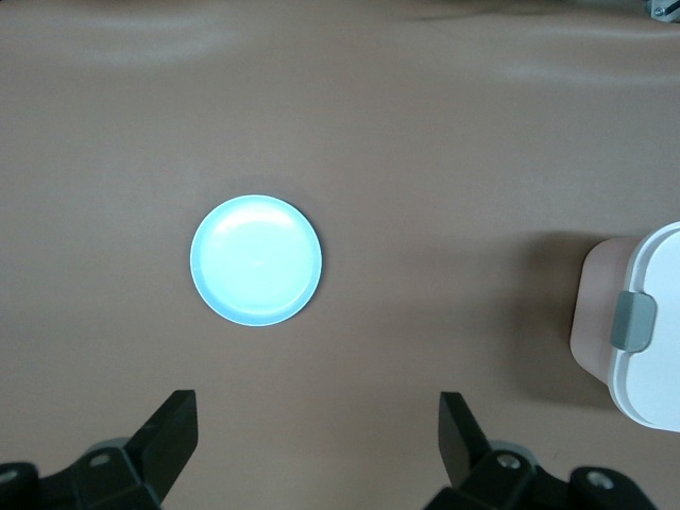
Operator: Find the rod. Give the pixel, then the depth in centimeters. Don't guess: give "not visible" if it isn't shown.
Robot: not visible
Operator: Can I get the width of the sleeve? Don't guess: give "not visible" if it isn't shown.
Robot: not visible
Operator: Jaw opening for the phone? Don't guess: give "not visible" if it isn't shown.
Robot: not visible
